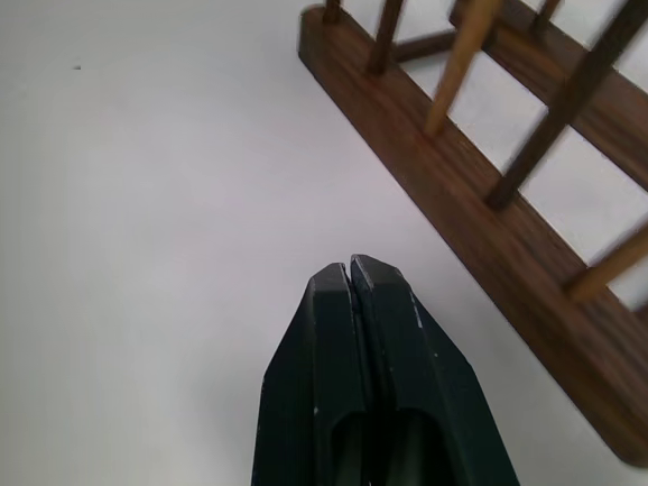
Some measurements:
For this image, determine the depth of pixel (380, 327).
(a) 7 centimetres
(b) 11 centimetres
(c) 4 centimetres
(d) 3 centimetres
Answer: (a)
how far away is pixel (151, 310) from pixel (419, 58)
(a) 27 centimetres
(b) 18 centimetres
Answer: (b)
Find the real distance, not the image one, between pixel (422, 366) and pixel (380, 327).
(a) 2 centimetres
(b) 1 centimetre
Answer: (b)
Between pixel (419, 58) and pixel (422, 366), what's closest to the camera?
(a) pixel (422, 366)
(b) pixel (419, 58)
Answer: (a)
